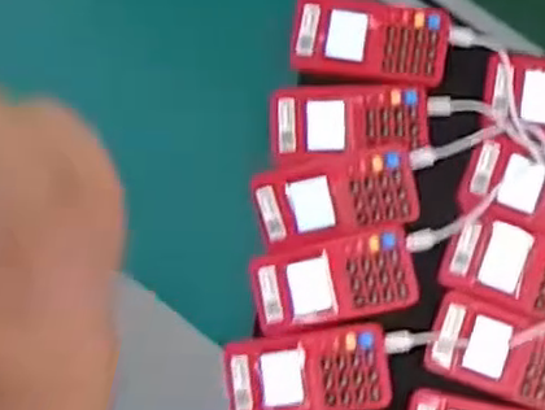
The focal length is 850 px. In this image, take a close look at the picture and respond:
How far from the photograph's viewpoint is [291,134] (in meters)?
0.656

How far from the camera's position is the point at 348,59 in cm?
67.1

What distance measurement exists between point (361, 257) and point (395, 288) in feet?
0.113

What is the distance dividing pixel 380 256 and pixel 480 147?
0.376 feet

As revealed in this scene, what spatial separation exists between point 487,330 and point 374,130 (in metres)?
0.174

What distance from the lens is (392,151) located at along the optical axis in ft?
2.098

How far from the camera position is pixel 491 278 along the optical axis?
2.625 ft

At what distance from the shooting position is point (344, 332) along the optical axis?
627 millimetres

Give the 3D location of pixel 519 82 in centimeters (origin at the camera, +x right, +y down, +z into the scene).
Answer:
(19.2, -9.5, 64.6)

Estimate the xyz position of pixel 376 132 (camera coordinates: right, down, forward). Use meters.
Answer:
(0.082, -0.056, 0.655)

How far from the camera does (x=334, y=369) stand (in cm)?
62.0

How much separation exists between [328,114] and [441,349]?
0.650ft

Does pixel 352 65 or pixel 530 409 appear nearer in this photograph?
pixel 530 409

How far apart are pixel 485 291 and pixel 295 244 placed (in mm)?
148

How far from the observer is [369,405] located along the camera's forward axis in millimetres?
623

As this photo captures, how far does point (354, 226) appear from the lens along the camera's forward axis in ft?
2.108

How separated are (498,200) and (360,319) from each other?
0.457 ft

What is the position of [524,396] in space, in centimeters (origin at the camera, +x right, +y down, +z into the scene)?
(18.6, 14.0, 61.1)

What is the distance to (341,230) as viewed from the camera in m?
0.645
